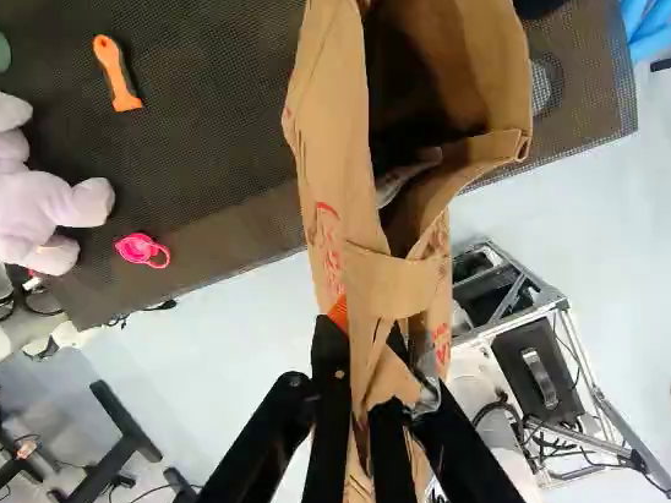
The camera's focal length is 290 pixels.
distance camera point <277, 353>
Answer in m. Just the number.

1.40

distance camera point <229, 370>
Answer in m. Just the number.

1.48

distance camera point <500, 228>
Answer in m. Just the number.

1.07

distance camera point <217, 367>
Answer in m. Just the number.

1.49

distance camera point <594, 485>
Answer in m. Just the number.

1.39

